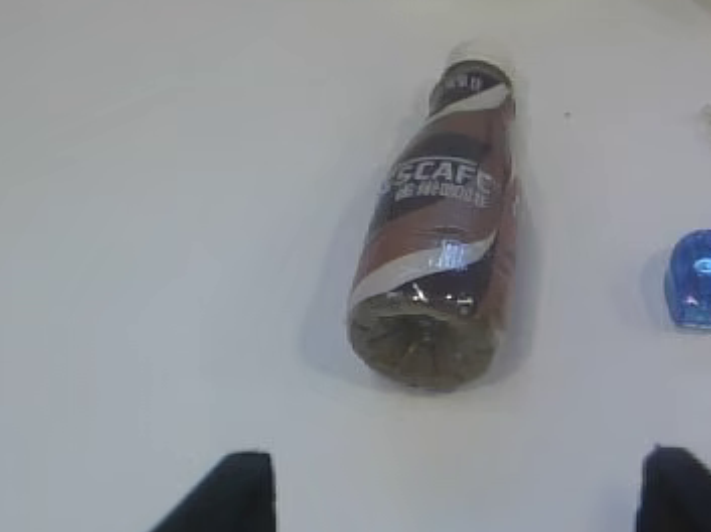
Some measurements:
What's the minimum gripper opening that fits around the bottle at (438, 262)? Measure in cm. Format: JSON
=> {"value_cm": 5.1}
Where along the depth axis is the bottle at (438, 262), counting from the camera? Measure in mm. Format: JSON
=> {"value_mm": 334}
